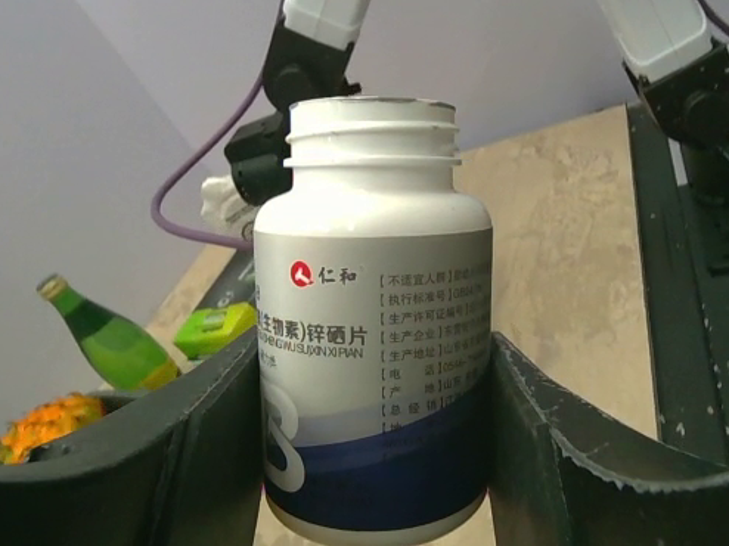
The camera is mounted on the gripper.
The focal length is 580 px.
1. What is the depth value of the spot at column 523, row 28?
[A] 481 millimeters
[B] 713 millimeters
[B] 713 millimeters
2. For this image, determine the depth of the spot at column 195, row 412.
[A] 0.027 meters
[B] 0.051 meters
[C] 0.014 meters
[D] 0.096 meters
[D] 0.096 meters
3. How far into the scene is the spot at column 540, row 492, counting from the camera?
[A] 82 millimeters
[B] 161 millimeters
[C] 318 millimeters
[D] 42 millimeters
[A] 82 millimeters
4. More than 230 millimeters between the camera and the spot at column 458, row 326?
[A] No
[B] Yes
[A] No
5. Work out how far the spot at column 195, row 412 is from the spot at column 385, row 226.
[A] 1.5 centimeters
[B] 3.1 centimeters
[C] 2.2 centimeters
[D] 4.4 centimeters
[D] 4.4 centimeters
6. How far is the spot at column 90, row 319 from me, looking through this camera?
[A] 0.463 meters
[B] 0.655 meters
[B] 0.655 meters
